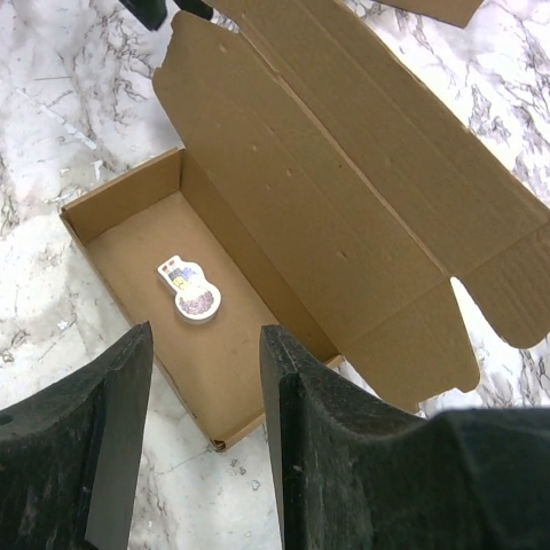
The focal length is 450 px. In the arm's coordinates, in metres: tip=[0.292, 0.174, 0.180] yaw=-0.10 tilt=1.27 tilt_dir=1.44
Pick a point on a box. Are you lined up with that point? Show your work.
Box: at (330, 195)
Where the gripper would land if lowered vertically: (184, 396)
Gap right in the image ≈ 0.068 m
Gap up in the image ≈ 0.089 m
Image right, in the arm's axes = (cos(yaw), sin(yaw)) = (cos(-0.10), sin(-0.10)) = (0.995, -0.100)
Image up, in the arm's axes = (-sin(yaw), cos(yaw)) = (0.100, 0.995)
Move = gap right · image right + gap up · image up = 0.068 · (0.995, -0.100) + 0.089 · (0.100, 0.995) = (0.077, 0.082) m
New position = tip + move = (0.292, 0.174) + (0.077, 0.082) = (0.369, 0.256) m
Distance to move = √(0.077² + 0.082²) = 0.112 m
Lined up (within 0.02 m)? 0.112 ≥ 0.02, so no
